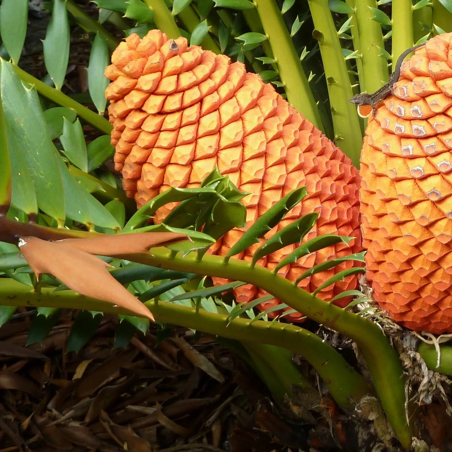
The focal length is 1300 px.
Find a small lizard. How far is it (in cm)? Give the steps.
Position in the image: (382, 91)
Edges: (358, 114), (419, 44)
Size in pixels = sqrt((419 - 358)^2 + (114 - 44)^2) = 93 px
True size ≈ 10.7 cm
Distance = focal length * true size / size in pixels = 1300 * 10.7 / 93 = 149.6 cm
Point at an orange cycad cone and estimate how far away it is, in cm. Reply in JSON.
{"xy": [448, 189], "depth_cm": 143.1}
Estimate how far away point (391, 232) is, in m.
1.46
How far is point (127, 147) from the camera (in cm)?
149.5
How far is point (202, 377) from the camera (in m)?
1.92
